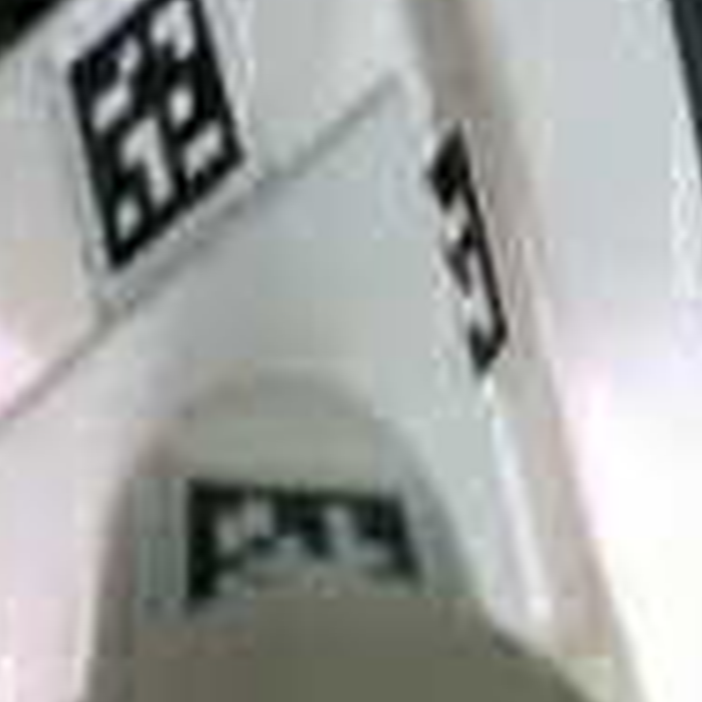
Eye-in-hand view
I need to know which is nearer the camera, pixel 175,272 or pixel 100,33.
pixel 175,272
distance camera pixel 168,504
I need it in mm. Leave out the unit.
105
Give me the depth of pixel 257,26. I need it in mm. Leave out the unit.
162
What's the spatial distance between pixel 56,317 and pixel 265,481? I need it in mm. Leave out the unit.
59
What's the depth of pixel 56,317 in this frame? I need it in mm. Leave out the unit.
159
